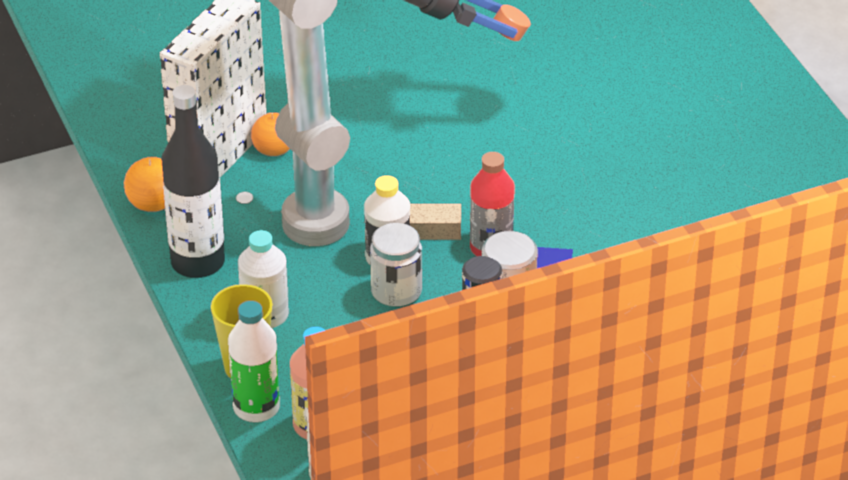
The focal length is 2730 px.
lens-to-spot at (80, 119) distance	4.02 m
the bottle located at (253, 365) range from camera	3.50 m
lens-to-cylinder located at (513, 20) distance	3.83 m
